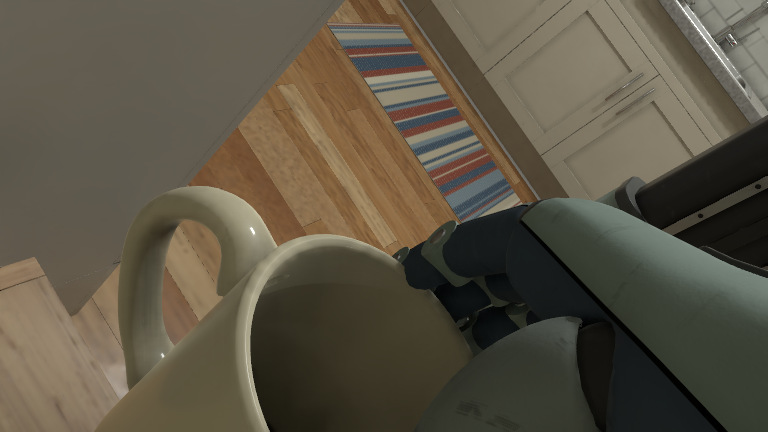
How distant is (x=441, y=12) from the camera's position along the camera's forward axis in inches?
102.51

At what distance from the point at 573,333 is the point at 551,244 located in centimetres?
2.5

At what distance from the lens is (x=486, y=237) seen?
133mm

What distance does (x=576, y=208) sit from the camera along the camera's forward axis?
10.7 cm

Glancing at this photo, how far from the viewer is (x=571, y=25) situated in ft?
7.657

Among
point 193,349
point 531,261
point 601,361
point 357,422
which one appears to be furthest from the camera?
point 357,422

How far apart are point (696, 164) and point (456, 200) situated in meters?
1.518

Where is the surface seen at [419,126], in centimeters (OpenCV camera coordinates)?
(14.0, -35.3, 223.9)

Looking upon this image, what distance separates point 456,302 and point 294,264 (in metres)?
0.052

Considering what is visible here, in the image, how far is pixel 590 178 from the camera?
2455 mm

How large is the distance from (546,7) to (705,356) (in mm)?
2541

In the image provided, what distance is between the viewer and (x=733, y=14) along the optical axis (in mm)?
2503

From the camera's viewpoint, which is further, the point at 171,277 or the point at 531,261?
the point at 171,277

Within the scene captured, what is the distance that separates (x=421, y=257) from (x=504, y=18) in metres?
2.521

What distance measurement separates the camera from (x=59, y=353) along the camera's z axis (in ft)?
1.279

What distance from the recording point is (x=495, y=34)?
2508 mm

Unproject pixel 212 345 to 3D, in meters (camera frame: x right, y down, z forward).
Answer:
(-0.036, 0.027, 0.120)

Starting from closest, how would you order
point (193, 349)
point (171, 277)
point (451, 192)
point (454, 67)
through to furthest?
point (193, 349) < point (171, 277) < point (451, 192) < point (454, 67)

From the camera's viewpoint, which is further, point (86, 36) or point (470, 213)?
point (470, 213)

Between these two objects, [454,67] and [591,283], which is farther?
[454,67]

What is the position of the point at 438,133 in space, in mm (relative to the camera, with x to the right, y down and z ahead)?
(222, -336, 2318)

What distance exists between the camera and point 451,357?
0.166 m

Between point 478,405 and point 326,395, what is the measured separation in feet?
0.410
